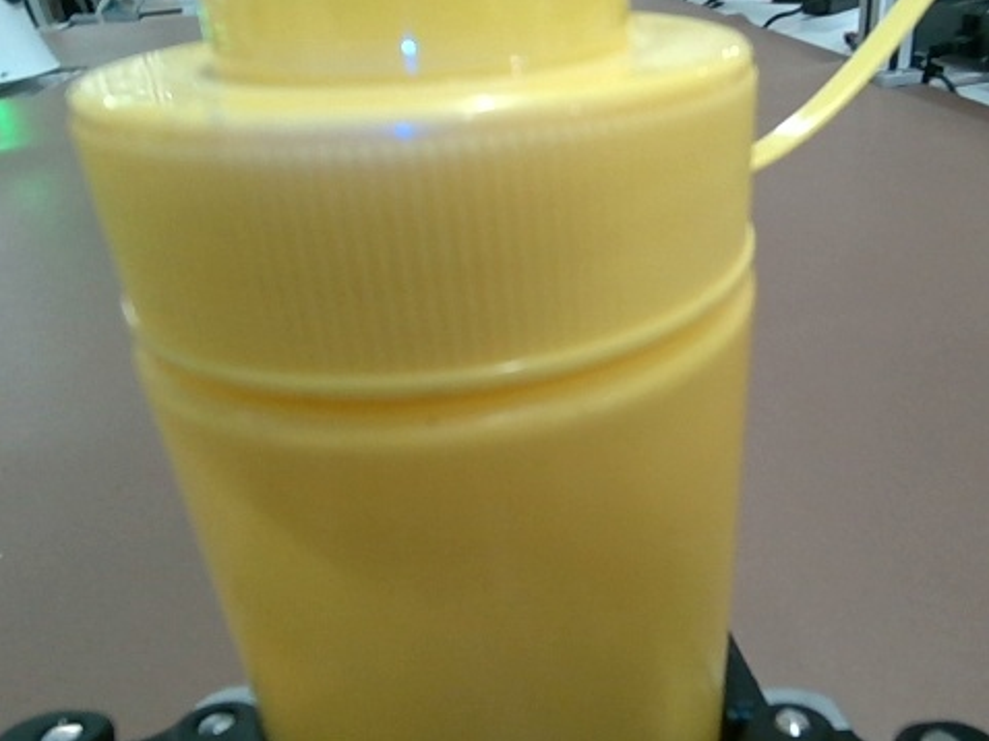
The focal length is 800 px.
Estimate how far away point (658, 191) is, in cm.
7.1
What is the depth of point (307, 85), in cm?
6.7
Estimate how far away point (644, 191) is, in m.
0.070
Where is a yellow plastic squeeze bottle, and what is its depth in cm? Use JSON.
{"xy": [425, 218], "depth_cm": 6.5}
